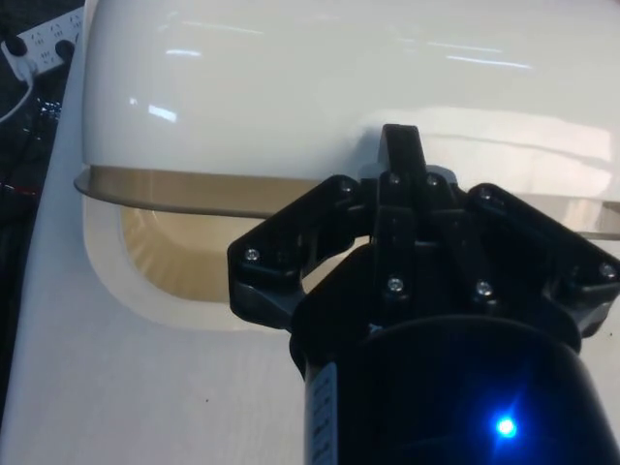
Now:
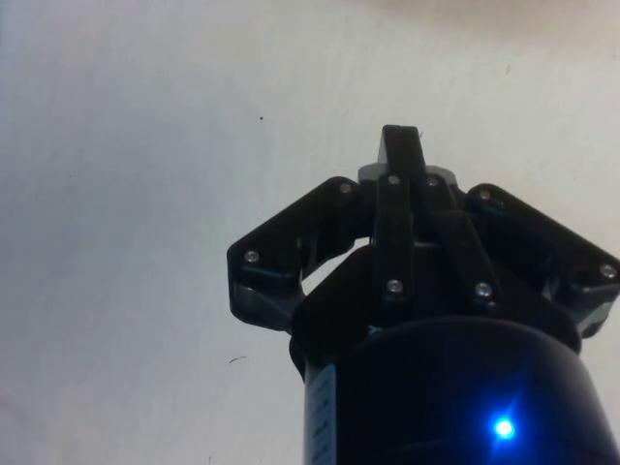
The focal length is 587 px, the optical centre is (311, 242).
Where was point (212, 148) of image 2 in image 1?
[172, 427]
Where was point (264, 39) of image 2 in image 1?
[205, 348]
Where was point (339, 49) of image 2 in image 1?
[258, 349]
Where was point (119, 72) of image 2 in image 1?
[102, 383]
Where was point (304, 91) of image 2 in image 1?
[237, 379]
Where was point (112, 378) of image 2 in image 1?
out of view
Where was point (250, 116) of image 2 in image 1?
[199, 401]
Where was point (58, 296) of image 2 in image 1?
out of view
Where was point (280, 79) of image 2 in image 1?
[218, 373]
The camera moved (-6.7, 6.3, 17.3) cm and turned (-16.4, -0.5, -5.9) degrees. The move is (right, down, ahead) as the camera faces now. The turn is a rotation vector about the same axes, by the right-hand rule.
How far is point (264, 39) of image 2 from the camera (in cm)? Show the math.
Match in image 1: (205, 348)
Lens distortion: small
With the camera's turn undone = (205, 348) rotated by (16.4, 0.5, 5.9) degrees = (210, 168)
Shift in y = 168 - 39 = 129 px
Pixels from centre = 168 - 242 = -74 px
Depth = (focal length * move down - pixels from centre * move ahead) / shift = (587 * 6.3 - (-74) * 17.3) / 129 = (3698.1 - (-1280.2)) / 129 = 4978.3 / 129 = 38.6 cm
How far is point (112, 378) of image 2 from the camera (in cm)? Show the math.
Match in image 1: out of view, so can't triangulate
Depth ≈ 52.4 cm
